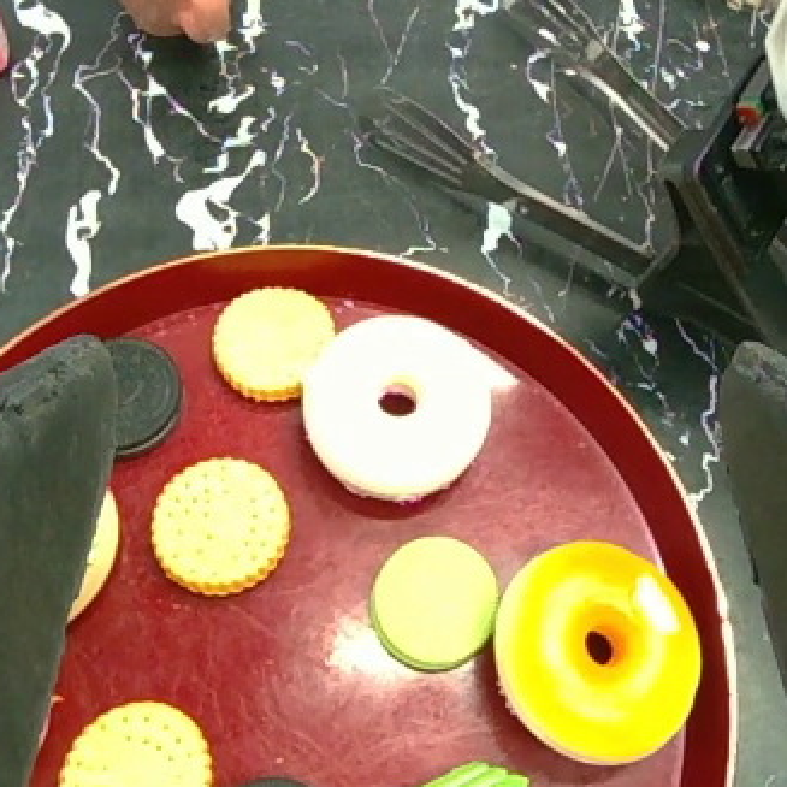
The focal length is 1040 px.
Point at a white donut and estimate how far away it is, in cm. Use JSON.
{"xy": [395, 386], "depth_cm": 39.1}
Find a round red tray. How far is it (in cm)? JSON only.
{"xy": [268, 663], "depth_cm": 35.7}
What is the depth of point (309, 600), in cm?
36.9
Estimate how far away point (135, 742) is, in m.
0.33
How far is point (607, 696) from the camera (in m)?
0.33
